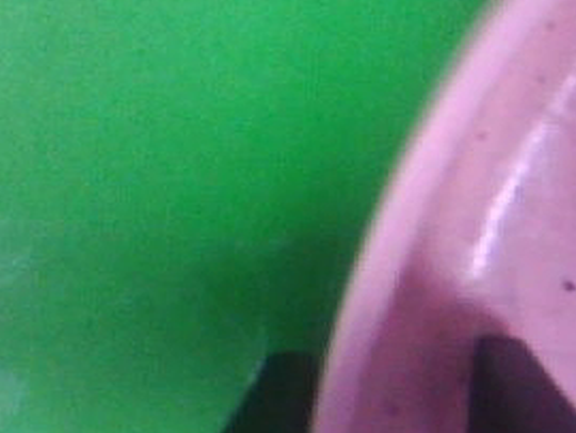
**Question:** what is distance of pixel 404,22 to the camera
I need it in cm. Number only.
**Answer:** 10.4

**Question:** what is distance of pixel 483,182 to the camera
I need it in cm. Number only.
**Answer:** 11.1

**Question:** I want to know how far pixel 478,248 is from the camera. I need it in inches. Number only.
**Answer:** 4.5

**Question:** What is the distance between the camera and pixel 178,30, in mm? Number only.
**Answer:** 104

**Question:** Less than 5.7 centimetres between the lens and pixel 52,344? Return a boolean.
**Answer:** false

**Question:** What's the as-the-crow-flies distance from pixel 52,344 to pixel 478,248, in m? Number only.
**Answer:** 0.047

